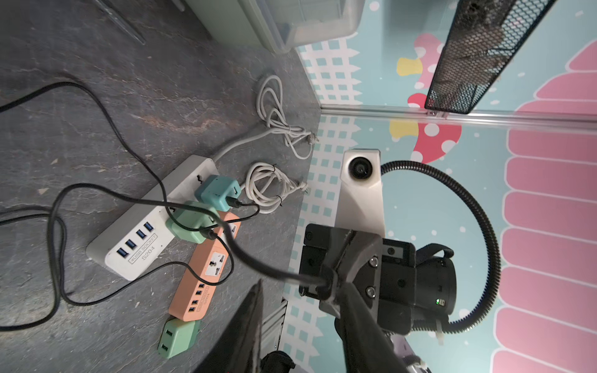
[request] Can you tell which is nearer the fingertips, the white power strip at (131, 242) or the orange power strip at (193, 296)?
[reply] Of the orange power strip at (193, 296) and the white power strip at (131, 242), the fingertips are closer to the white power strip.
[request] Is the green adapter at (179, 334) right of the gripper or left of it?
[reply] To center on the green adapter at (179, 334), the arm must translate left.
[request] In the gripper frame, how far must I translate up or down so I'm aligned with the green adapter at (179, 334)?
[reply] Viewed through the wrist-mounted camera, the green adapter at (179, 334) is displaced vertically from the gripper's boresight by 23.3 centimeters down.
[request] How far forward until the jaws are level with the green adapter at (179, 334)?
[reply] Along where the gripper points, the separation between its tips and the green adapter at (179, 334) is 11.2 centimeters.
